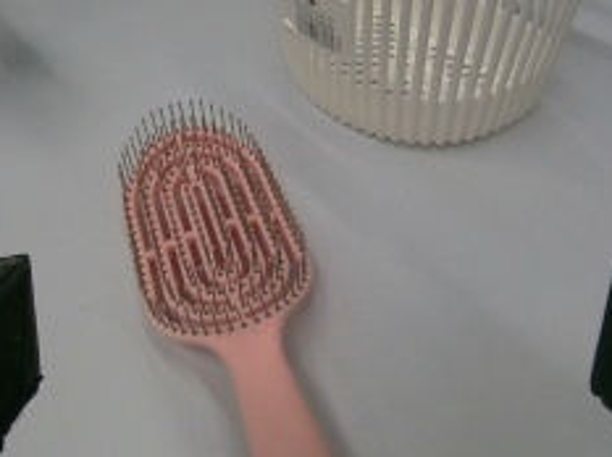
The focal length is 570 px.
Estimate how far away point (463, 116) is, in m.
0.264
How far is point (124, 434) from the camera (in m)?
0.209
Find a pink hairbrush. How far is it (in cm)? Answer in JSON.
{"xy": [216, 237], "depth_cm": 24.8}
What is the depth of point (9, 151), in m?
0.323
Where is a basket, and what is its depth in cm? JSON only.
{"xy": [429, 1], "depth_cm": 21.9}
